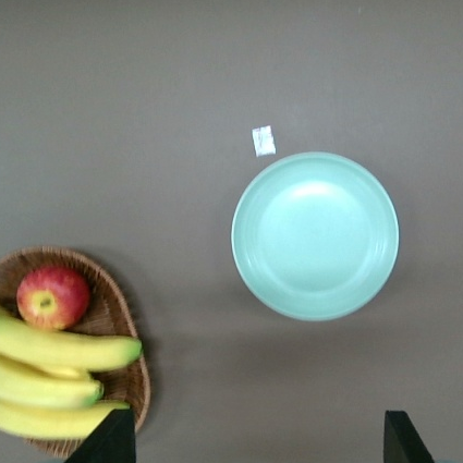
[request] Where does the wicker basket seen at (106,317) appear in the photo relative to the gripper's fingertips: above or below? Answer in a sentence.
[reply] In the photo, the wicker basket seen at (106,317) is above the gripper's fingertips.
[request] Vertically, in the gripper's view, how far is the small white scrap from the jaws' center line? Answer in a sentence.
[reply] Offset is 17 centimetres up.
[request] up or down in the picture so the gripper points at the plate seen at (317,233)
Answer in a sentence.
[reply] Move the hand up.
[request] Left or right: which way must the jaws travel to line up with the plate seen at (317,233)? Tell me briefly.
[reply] From what I can see, right.
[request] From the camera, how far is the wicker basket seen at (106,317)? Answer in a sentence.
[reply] That's 53 centimetres.
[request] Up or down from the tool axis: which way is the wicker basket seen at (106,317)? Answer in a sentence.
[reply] It's down.
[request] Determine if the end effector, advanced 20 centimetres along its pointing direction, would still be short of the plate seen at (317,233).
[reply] yes
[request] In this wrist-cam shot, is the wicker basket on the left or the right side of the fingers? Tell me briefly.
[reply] Left, judging by the image.
